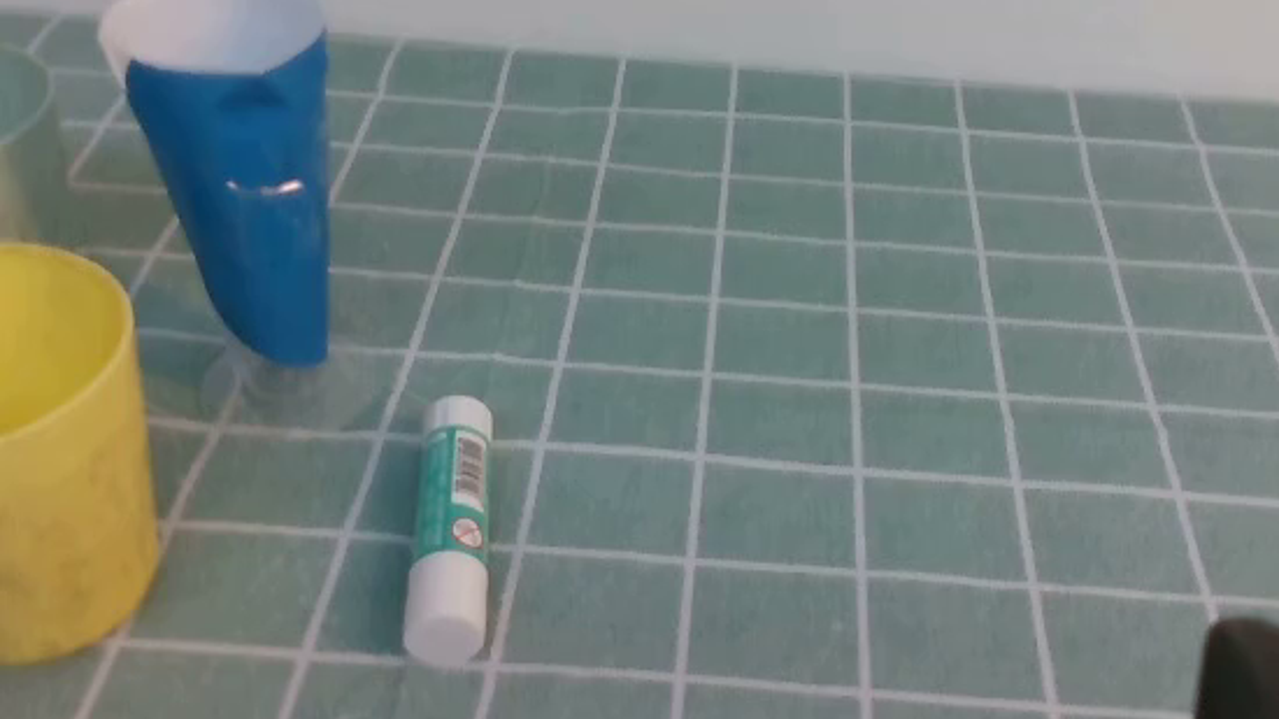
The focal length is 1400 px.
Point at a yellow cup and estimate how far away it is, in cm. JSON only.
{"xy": [59, 454], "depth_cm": 31.5}
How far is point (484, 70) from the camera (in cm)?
61.1
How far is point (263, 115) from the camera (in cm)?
36.1
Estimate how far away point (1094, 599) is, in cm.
40.6
